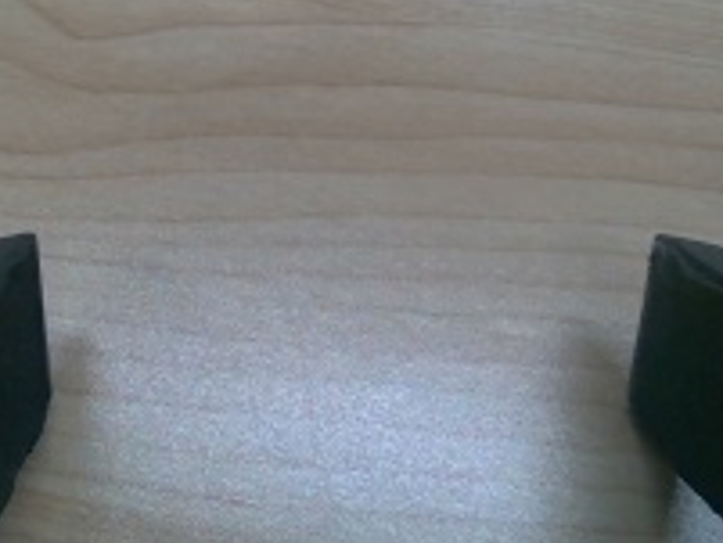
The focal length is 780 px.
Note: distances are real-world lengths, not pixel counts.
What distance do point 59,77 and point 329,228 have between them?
0.05 meters

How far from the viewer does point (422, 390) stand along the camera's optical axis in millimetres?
108

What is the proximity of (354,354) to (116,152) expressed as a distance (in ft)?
0.16

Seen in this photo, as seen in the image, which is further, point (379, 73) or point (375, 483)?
point (379, 73)

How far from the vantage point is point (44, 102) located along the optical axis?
0.12m

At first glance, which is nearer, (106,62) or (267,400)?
(267,400)

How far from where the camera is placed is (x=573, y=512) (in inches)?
4.08

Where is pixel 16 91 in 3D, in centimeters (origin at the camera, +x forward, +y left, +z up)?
(12.3, 5.7, 3.0)

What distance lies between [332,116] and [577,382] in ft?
0.18

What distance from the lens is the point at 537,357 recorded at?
0.11 m

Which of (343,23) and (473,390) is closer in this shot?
(473,390)

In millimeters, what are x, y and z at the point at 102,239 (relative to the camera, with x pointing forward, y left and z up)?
(113, 39, 5)

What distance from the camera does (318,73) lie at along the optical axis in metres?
0.13

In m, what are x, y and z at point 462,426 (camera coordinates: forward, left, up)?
(0.107, -0.013, -0.020)

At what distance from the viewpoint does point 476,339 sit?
0.11 m

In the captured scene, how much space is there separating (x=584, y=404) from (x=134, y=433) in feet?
0.20

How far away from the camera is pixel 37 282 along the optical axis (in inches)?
3.29

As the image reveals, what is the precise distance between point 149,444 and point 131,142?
0.05 meters

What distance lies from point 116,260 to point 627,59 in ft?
0.30

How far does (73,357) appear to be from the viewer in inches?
4.12

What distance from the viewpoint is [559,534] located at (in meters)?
0.10
